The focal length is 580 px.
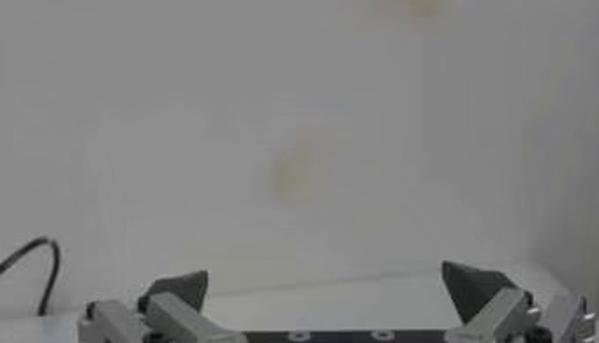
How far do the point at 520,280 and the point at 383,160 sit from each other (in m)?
0.197

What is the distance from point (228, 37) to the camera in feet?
2.034

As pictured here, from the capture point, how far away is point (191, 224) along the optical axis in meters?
0.668

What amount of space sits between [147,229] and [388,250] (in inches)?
10.95

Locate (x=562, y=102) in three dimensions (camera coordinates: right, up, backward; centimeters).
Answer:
(29.3, 7.6, -64.0)

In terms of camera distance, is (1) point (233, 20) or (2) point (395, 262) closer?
(1) point (233, 20)

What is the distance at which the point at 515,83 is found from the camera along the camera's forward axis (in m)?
0.634

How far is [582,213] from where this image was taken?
0.669 m

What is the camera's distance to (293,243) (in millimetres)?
673

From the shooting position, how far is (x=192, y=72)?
629mm

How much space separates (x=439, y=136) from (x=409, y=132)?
3.4 cm

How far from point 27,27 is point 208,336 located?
1.871 feet

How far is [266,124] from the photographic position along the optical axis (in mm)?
642

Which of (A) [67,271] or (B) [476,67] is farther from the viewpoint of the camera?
(A) [67,271]

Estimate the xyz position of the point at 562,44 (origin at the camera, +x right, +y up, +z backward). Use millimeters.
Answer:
(287, 138, -625)

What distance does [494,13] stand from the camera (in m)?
0.616

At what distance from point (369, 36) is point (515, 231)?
28.1cm

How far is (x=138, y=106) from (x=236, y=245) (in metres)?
0.192

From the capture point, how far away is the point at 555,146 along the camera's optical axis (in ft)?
2.136

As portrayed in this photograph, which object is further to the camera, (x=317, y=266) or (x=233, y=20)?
(x=317, y=266)

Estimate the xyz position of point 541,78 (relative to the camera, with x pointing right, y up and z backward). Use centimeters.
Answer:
(26.7, 10.3, -63.3)
